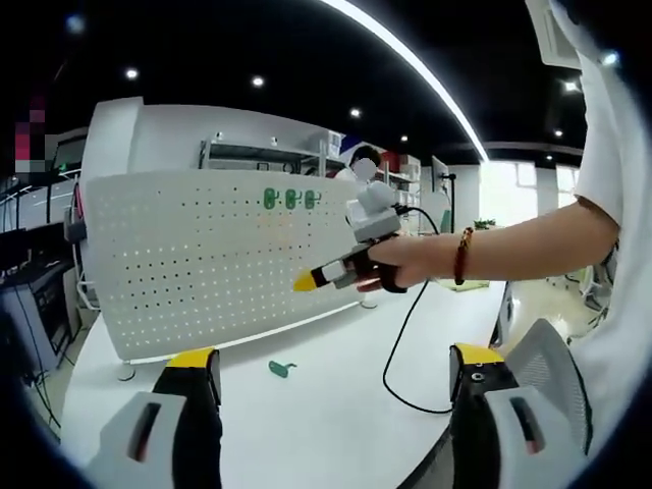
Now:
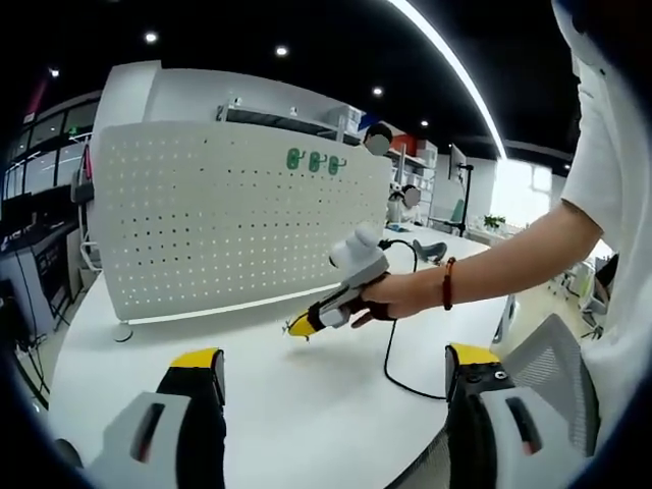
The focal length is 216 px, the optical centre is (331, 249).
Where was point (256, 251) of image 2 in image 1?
[244, 289]
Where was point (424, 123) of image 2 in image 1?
[404, 138]
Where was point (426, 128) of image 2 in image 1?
[406, 143]
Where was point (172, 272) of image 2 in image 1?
[167, 314]
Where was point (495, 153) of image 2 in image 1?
[477, 157]
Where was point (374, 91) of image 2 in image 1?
[351, 113]
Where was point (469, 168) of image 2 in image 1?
[451, 177]
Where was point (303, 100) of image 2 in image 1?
[282, 128]
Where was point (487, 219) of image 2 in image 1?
[477, 224]
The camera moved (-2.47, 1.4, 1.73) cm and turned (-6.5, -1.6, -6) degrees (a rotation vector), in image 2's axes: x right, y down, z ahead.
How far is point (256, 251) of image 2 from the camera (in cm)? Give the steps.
Match in image 1: (244, 289)
Lens distortion: small
With the camera's turn undone = (244, 289) rotated by (6.5, 1.6, 6) degrees = (250, 255)
Parallax in x = 250 - 256 = -6 px, too small to triangulate
Depth by eye ~ 41.8 cm
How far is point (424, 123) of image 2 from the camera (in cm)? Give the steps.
Match in image 1: (404, 138)
Lens distortion: too large to triangulate
Depth by eye ~ 382.6 cm
